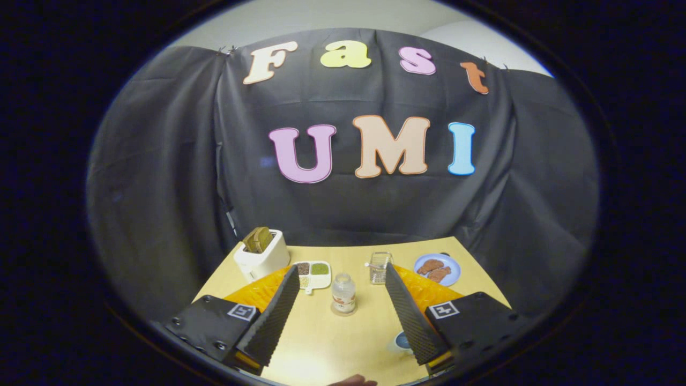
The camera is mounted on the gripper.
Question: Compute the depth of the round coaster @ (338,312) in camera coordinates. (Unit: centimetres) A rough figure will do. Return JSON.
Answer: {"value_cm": 42}

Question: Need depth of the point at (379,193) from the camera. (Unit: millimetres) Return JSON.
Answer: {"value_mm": 812}

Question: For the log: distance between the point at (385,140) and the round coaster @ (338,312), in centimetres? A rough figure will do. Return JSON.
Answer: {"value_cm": 77}

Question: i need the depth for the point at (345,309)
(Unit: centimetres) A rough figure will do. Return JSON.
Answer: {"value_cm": 40}

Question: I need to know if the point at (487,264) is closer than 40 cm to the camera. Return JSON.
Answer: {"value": false}

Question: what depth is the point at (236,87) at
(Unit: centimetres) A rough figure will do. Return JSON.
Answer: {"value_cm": 57}

